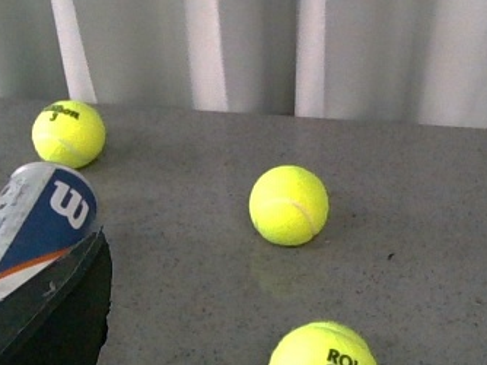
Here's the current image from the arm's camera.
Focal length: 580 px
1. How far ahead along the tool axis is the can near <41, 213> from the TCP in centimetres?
about 25.7 cm
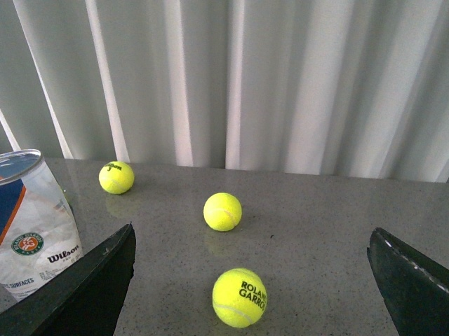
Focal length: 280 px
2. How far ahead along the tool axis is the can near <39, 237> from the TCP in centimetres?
about 13.2 cm
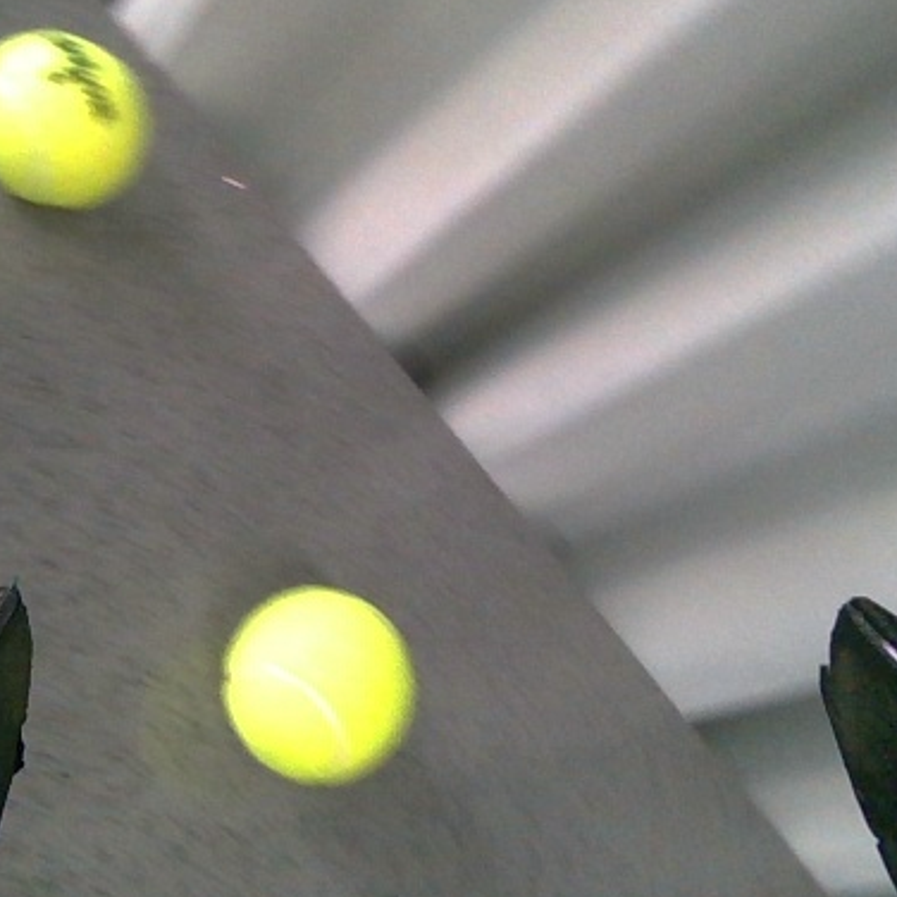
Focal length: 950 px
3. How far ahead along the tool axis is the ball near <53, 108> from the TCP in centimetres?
about 29.3 cm
